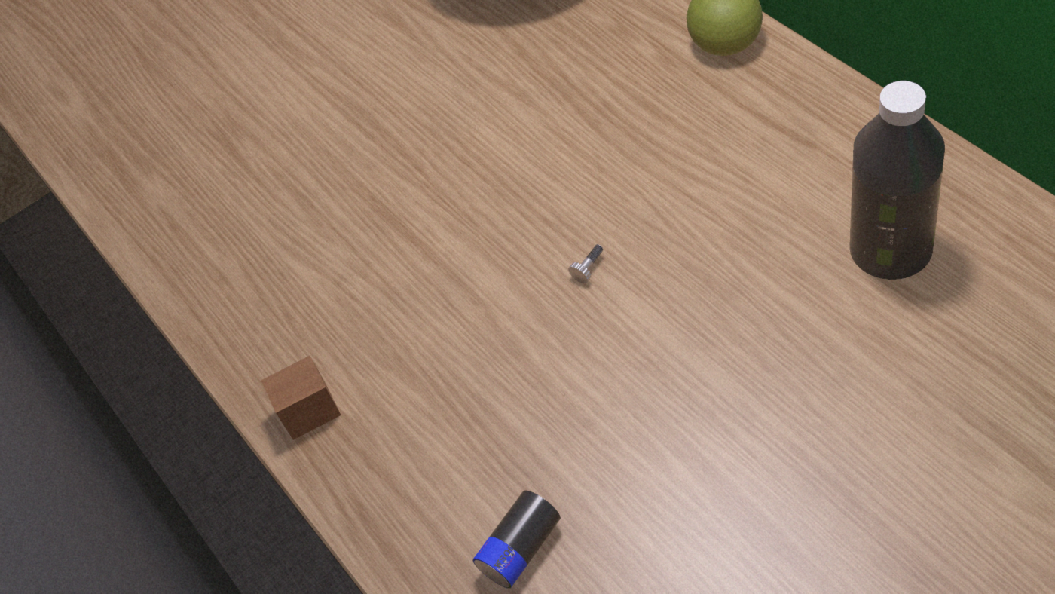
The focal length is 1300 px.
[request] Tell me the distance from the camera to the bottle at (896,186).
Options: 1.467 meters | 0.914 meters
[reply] 0.914 meters
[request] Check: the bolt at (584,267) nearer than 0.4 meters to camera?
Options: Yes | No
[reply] No
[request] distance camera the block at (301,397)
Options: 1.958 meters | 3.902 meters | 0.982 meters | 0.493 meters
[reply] 0.982 meters
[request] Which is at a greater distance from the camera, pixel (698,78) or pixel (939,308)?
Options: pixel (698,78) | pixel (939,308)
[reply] pixel (698,78)
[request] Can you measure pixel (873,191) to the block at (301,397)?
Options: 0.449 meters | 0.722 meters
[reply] 0.449 meters
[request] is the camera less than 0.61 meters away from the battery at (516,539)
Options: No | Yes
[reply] No
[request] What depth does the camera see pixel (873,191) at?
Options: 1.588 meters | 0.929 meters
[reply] 0.929 meters
